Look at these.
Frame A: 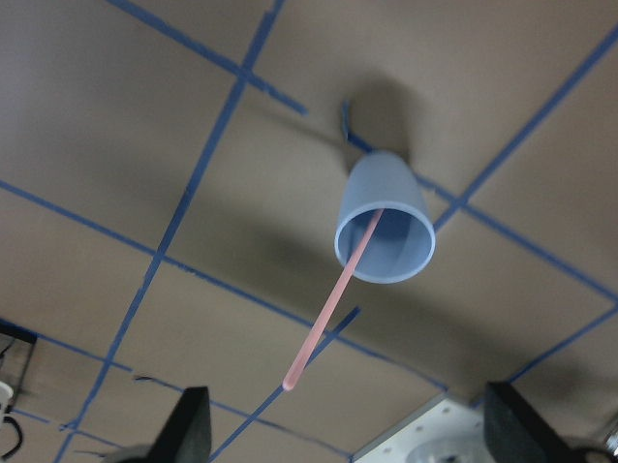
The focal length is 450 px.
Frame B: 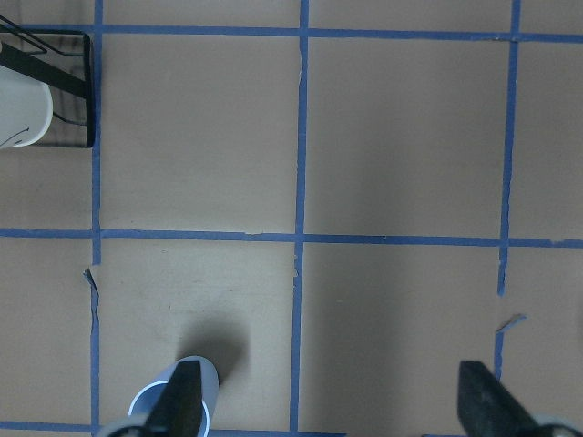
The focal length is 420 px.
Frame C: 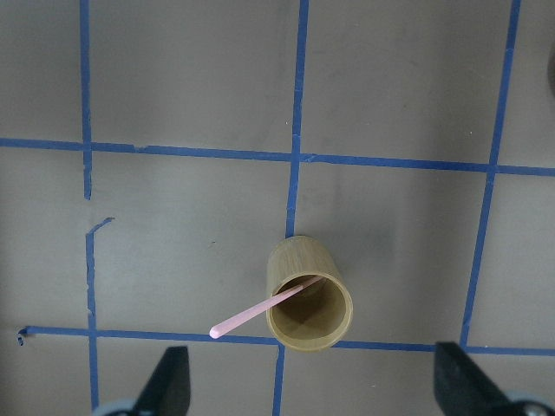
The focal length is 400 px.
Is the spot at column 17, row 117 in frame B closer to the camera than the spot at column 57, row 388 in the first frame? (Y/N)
Y
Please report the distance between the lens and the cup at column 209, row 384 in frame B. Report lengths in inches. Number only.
17.8
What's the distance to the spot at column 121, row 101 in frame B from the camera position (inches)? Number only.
19.5
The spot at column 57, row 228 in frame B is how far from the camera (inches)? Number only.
19.8
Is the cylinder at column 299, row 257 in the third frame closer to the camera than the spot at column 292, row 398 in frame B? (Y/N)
Y
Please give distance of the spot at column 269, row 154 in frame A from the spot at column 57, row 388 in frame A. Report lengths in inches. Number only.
22.1
